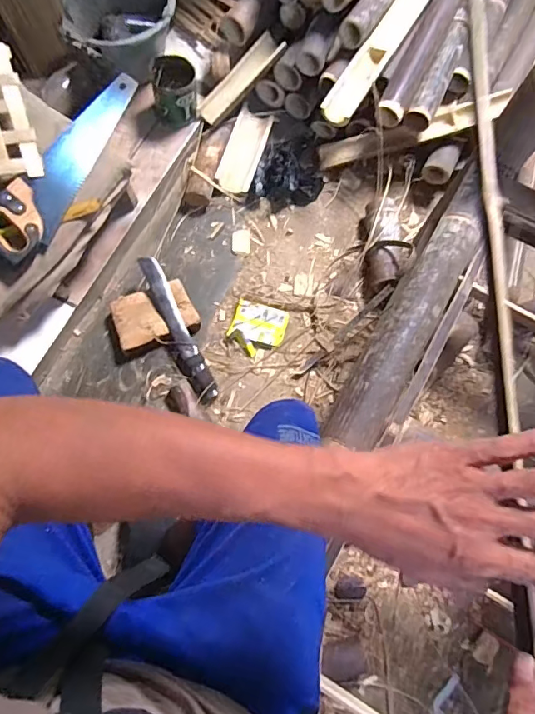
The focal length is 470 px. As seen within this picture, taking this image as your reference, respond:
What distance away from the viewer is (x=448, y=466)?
329mm

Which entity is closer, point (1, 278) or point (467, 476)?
point (467, 476)

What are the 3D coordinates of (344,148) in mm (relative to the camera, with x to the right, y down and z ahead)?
(188, -509, 1127)

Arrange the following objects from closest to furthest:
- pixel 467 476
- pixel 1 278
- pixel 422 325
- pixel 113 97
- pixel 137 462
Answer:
pixel 137 462
pixel 467 476
pixel 422 325
pixel 1 278
pixel 113 97

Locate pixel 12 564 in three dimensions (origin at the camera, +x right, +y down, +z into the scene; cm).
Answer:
(-24.9, 20.0, 46.5)

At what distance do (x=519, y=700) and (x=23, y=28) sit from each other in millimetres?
1333

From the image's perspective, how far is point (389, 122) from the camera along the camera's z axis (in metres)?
0.972

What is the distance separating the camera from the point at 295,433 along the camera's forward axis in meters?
0.579

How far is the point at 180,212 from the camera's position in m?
1.078

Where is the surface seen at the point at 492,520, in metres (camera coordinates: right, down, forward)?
(0.143, 0.103, 0.311)

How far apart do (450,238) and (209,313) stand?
52.2cm

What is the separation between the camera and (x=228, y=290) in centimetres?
104.7

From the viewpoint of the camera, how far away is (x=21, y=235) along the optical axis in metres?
0.823

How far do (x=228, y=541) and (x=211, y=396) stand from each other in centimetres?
45.7

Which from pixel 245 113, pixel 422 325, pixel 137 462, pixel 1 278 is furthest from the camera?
pixel 245 113

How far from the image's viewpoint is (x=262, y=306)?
1042mm

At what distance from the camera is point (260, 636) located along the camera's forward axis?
480 mm

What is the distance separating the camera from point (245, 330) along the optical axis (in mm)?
1003

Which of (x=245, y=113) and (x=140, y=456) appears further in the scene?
(x=245, y=113)

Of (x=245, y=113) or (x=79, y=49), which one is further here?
(x=245, y=113)

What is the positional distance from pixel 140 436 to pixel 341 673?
0.806 meters

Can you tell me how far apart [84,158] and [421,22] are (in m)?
0.773

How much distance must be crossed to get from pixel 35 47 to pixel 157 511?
114.7cm
